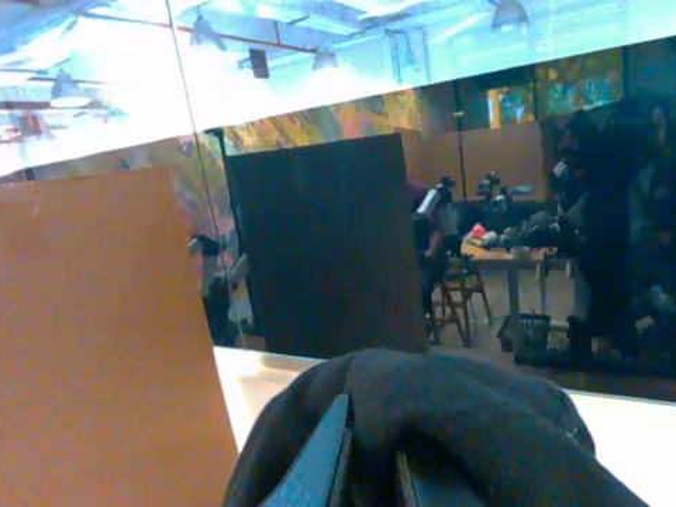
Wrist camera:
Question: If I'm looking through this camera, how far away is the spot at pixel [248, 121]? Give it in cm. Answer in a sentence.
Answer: Measured from the camera, the spot at pixel [248, 121] is 83.5 centimeters away.

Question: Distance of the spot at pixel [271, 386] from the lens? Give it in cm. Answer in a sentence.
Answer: Relative to the camera, the spot at pixel [271, 386] sits at a depth of 83.5 centimeters.

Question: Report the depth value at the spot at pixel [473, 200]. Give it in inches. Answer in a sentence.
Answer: Looking through the camera, the spot at pixel [473, 200] is about 28.7 inches away.

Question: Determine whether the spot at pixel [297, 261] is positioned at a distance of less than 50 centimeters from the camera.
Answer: No

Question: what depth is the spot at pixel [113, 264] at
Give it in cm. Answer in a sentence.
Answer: From where the picture was taken, the spot at pixel [113, 264] is about 70.6 centimeters away.

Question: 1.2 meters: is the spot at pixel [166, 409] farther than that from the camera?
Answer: No

